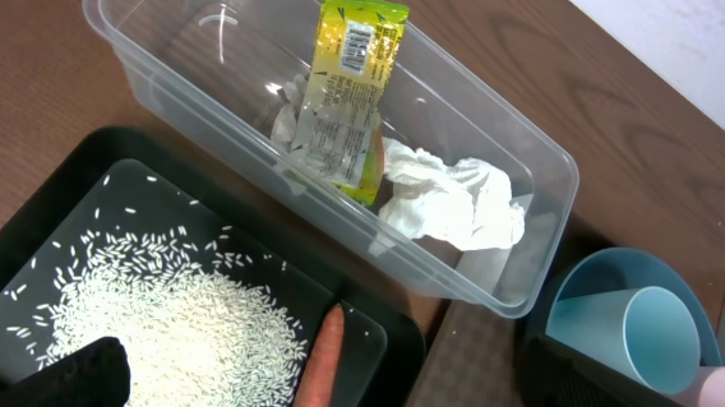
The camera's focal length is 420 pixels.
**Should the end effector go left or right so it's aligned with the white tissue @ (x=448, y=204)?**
right

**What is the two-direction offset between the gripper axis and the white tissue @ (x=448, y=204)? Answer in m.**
0.095 m to the right; 0.058 m down

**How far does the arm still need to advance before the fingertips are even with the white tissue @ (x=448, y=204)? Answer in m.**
0.205 m

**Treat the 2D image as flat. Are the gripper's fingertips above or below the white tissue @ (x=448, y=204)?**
below

